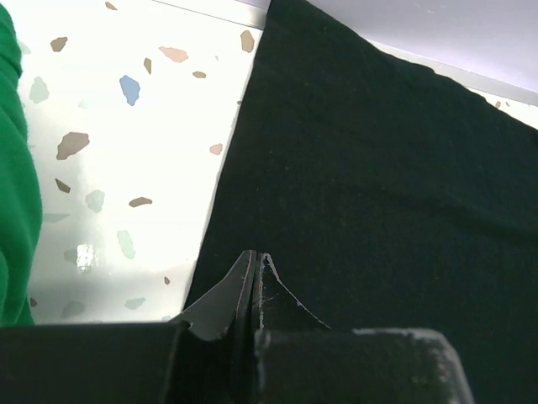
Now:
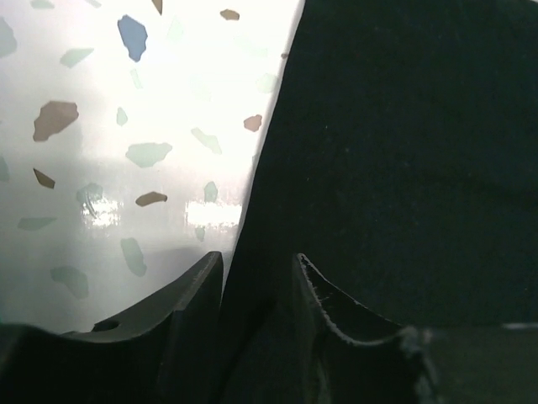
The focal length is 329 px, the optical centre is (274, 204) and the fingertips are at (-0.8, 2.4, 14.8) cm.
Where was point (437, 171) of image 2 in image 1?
[358, 185]
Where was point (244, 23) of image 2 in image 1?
[209, 81]
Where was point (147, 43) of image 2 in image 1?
[140, 93]
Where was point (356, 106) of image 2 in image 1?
[292, 138]
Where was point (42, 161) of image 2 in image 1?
[62, 173]
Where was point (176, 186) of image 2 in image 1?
[159, 193]
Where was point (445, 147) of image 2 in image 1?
[363, 168]
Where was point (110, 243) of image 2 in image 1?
[109, 234]
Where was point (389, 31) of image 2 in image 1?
[316, 86]
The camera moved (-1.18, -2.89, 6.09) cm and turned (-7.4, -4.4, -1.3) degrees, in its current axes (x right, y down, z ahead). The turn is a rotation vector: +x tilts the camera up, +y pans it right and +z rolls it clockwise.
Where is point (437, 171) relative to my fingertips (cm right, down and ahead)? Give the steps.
Same point in image 1: (358, 185)
Lens distortion: small
Without the rotation = (358, 185) rotated by (7.4, 4.4, 1.3) degrees = (388, 143)
Shift in x = 388 - 437 = -49 px
Pixels from centre = 388 - 274 = 114 px
Depth = (focal length * move right - pixels from centre * move ahead) / shift = (329 * (-1.18) - 114 * 6.09) / (-49) = (-388.22 - 694.26) / (-49) = -1082.48 / (-49) = 22.1 cm
Right of the camera = (x - centre x) * depth / focal length = (437 - 274) * 22.1 / 329 = 10.9 cm
Down from the camera = (y - centre y) * depth / focal length = (171 - 204) * 22.1 / 329 = -2.2 cm
From the fingertips = (right, down, depth) - fingertips = (10.9, -2.2, 22.1) - (-0.8, 2.4, 14.8) = (11.7, -4.6, 7.3) cm
Between the fingers? no
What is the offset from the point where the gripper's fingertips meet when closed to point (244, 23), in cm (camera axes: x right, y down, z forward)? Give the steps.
Same point in image 1: (209, 81)
Lens distortion: small
Without the rotation = (209, 81) rotated by (7.4, 4.4, 1.3) degrees = (235, 30)
Shift in x = 235 - 244 = -9 px, too small to triangulate
Depth ≈ 17.4 cm
Right of the camera = (x - centre x) * depth / focal length = (244 - 274) * 17.4 / 329 = -1.6 cm
Down from the camera = (y - centre y) * depth / focal length = (23 - 204) * 17.4 / 329 = -9.6 cm
From the fingertips = (right, down, depth) - fingertips = (-1.6, -9.6, 17.4) - (-0.8, 2.4, 14.8) = (-0.8, -12.0, 2.6) cm
Between the fingers? no
